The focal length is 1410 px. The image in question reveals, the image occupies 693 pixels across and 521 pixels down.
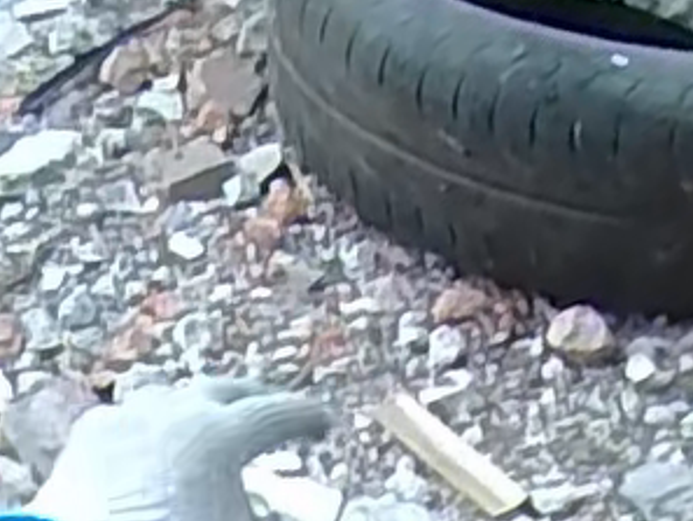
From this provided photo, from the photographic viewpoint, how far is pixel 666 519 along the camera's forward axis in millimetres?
985

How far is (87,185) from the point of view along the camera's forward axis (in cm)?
123.2

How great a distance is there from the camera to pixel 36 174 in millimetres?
1228

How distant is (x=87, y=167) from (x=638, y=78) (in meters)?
0.488

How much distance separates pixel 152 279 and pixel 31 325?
11.4 cm

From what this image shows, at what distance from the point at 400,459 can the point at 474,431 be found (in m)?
0.070

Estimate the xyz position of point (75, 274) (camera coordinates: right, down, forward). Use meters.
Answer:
(-0.221, 0.011, 1.135)

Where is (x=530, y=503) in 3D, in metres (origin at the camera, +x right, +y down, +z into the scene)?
(0.126, 0.167, 0.984)

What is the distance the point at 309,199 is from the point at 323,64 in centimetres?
12.7

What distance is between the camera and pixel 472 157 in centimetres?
109.6

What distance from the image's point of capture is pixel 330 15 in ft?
3.914

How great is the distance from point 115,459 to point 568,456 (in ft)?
1.820

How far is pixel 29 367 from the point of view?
104.1 cm

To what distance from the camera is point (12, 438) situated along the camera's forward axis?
968 millimetres

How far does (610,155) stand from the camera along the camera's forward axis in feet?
3.508

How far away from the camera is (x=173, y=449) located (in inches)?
21.59

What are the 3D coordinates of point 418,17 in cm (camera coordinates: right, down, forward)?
(5.5, -18.8, 110.7)
